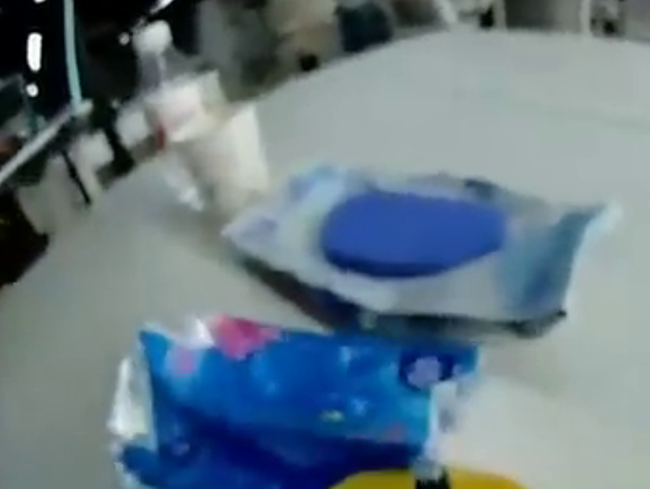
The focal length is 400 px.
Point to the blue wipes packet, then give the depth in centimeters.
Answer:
[275,425], 11.4 centimeters

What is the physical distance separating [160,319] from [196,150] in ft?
0.379

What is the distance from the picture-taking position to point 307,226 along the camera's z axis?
10.13 inches

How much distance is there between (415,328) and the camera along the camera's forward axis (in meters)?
0.161

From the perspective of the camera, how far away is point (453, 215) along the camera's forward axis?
8.26 inches

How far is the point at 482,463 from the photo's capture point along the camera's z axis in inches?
4.42

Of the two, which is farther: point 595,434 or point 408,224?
point 408,224

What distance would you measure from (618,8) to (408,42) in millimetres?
2231

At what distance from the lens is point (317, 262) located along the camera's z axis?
217 mm

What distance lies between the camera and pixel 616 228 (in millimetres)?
180

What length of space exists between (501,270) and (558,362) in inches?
2.00

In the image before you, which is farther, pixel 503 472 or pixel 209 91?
pixel 209 91

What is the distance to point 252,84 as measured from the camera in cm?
493.2

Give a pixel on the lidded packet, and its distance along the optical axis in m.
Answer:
(408, 235), 0.205 m

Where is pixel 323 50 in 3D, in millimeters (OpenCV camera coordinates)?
(-135, -2284, 4388)

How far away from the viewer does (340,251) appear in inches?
8.32

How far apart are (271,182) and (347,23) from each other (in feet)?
11.130

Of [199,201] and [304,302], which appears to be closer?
[304,302]

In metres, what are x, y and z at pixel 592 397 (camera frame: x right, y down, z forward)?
(0.095, 0.055, 0.114)
